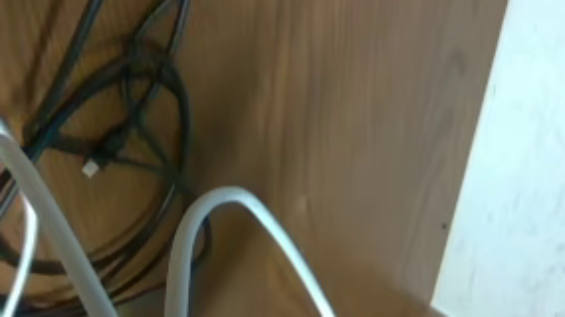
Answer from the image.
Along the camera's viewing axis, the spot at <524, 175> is 0.803 m out.
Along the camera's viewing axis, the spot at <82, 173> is 0.339 m out.
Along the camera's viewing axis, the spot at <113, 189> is 0.367 m out.
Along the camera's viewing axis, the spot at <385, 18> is 0.511 m out.
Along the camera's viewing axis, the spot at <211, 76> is 0.382 m out.
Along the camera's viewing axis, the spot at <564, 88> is 0.705 m out.
